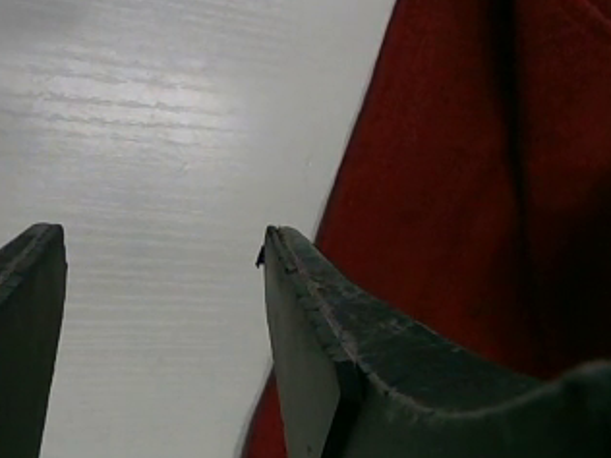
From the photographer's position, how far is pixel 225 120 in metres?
0.219

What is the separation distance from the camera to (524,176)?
293mm

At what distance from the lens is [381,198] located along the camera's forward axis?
263mm

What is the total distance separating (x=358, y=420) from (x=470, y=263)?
0.782 ft

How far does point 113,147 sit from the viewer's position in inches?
8.03

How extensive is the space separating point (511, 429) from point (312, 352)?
50 millimetres

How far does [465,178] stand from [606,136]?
5.4 cm

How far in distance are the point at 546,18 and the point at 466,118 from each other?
0.041m

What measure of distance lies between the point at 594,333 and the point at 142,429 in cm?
18.9

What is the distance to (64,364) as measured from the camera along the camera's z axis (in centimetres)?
23.3

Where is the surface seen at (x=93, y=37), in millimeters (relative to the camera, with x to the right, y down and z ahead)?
(-54, -49, 185)

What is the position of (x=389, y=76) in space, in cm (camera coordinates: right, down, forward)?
(2.6, -4.8, 23.9)

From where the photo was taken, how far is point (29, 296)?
11.6 cm

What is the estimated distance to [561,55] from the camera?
257 mm

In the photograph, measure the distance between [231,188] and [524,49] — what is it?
0.107 m

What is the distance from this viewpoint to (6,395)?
4.00 inches

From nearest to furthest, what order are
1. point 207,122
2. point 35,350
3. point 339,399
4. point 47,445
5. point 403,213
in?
point 339,399 < point 35,350 < point 207,122 < point 47,445 < point 403,213

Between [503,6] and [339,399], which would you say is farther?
[503,6]

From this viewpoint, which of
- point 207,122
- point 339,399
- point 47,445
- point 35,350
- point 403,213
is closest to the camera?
point 339,399

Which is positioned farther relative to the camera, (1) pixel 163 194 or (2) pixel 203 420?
(2) pixel 203 420

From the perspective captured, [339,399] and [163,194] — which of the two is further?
[163,194]

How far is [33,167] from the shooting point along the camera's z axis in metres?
0.195

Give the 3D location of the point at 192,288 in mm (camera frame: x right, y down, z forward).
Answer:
(-37, 19, 244)
